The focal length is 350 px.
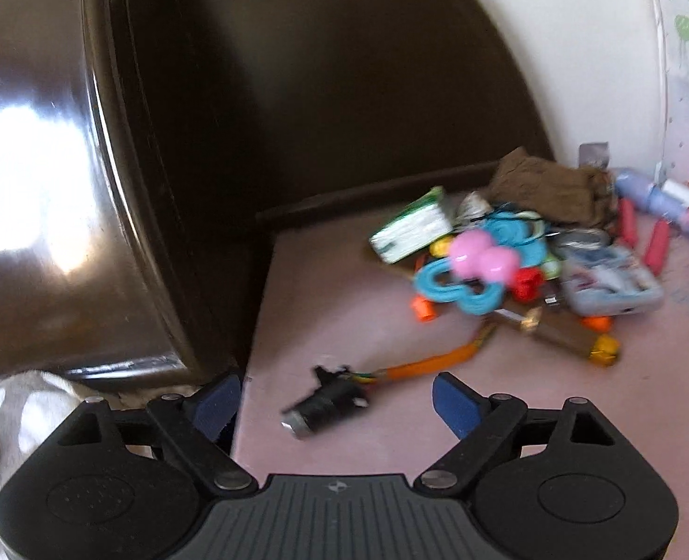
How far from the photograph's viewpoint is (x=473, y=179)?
1.074 feet

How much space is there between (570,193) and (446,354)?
139 millimetres

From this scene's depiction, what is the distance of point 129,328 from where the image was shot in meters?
0.194

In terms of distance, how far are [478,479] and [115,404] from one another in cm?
22.8

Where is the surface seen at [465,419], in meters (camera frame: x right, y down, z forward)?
(0.041, 0.046, 0.106)

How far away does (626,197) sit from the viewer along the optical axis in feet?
0.854

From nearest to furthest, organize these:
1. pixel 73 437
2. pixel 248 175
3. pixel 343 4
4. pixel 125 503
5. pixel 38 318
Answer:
pixel 125 503
pixel 73 437
pixel 38 318
pixel 343 4
pixel 248 175

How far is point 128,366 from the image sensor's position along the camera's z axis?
202 mm

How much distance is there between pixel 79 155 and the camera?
0.153 meters

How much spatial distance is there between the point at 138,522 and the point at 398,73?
33.6cm

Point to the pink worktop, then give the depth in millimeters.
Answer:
(330, 299), 260 millimeters

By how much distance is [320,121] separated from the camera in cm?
30.4

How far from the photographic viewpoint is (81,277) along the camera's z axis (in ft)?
0.598

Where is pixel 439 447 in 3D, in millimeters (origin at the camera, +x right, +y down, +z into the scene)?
(47, 81, 154)

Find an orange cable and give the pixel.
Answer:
[429, 365]

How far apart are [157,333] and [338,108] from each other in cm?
24.3

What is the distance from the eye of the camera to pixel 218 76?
0.873ft

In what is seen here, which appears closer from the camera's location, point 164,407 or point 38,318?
point 164,407

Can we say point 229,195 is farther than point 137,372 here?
Yes

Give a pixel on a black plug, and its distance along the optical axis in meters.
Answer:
(326, 402), 0.170 meters
